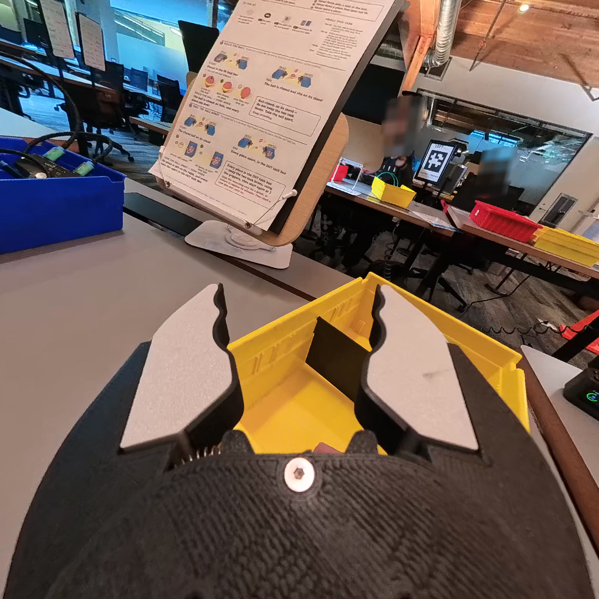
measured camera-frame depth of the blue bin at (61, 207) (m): 0.38
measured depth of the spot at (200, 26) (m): 1.44
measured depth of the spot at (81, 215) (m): 0.41
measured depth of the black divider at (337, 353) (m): 0.29
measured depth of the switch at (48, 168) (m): 0.42
